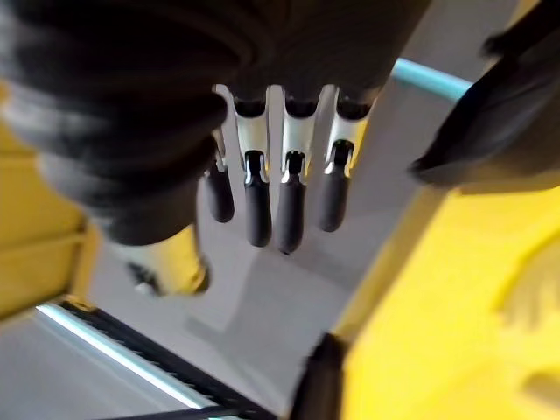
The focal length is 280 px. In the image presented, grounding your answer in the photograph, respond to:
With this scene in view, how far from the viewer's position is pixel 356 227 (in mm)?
815

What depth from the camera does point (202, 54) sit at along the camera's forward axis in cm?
5.9

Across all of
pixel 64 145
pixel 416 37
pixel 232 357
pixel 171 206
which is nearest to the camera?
pixel 64 145

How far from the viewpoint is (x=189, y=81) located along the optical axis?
0.204 ft

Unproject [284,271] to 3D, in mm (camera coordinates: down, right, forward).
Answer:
(157, 59, 892)

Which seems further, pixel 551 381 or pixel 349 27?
pixel 551 381

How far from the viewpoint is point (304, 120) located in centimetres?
12.4

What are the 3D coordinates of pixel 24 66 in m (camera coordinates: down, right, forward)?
(-0.029, -0.045, 0.051)

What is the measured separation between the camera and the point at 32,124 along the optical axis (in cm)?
6.1

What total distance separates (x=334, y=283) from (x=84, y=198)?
848 millimetres

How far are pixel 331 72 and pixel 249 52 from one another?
0.025m

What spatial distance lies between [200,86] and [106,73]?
0.020 m

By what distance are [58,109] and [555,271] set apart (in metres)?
0.236

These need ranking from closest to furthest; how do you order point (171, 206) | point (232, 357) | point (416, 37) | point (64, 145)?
1. point (64, 145)
2. point (171, 206)
3. point (416, 37)
4. point (232, 357)

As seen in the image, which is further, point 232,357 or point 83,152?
point 232,357

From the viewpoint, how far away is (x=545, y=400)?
127 millimetres

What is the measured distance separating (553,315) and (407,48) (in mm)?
785

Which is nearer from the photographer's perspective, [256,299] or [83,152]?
[83,152]

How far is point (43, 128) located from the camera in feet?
0.200

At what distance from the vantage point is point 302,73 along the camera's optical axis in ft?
0.262

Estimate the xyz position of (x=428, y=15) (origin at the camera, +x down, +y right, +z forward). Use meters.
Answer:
(-0.519, 0.403, 0.687)

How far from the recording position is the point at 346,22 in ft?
0.218
